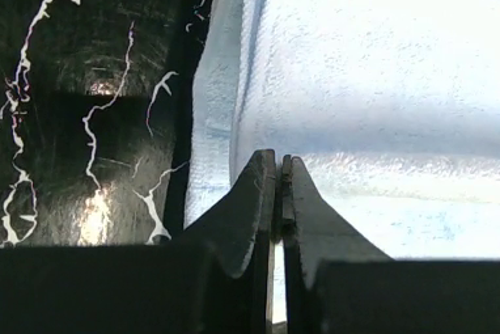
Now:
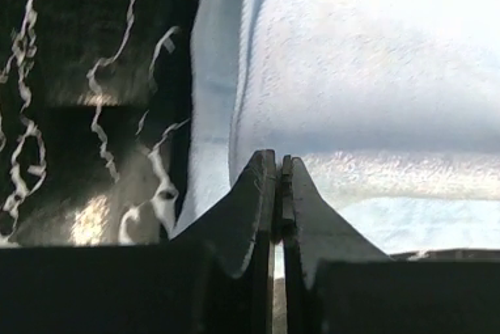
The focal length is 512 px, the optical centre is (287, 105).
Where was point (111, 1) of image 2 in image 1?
[109, 46]
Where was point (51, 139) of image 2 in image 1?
[45, 184]
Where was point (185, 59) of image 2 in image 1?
[186, 100]
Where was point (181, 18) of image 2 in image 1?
[182, 61]
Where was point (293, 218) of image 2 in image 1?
on the gripper
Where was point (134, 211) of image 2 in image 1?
hidden
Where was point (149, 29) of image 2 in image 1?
[148, 73]
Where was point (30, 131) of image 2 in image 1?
[23, 178]
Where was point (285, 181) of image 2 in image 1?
on the gripper
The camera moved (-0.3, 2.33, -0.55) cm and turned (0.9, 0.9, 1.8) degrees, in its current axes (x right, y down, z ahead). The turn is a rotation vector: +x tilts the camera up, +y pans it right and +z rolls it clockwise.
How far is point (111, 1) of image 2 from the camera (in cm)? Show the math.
Match in image 1: (109, 46)
Lens distortion: small
Corrected for the turn = (109, 46) rotated by (-0.9, -0.9, -1.8) degrees = (99, 60)
Disparity in y = 60 - 1 = 59 px
Pixels from centre = 60 - 105 = -45 px
Depth = (focal length * move down - pixels from centre * move ahead) / disparity = (512 * 2.33 - (-45) * (-0.55)) / 59 = (1192.96 - 24.75) / 59 = 1168.21 / 59 = 19.8 cm
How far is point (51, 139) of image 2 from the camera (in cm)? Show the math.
Match in image 1: (45, 184)
Lens distortion: small
Corrected for the turn = (45, 184) rotated by (-0.9, -0.9, -1.8) degrees = (37, 201)
Disparity in y = 201 - 139 = 62 px
Pixels from centre = 201 - 105 = 96 px
Depth = (focal length * move down - pixels from centre * move ahead) / disparity = (512 * 2.33 - 96 * (-0.55)) / 62 = (1192.96 - (-52.8)) / 62 = 1245.76 / 62 = 20.1 cm
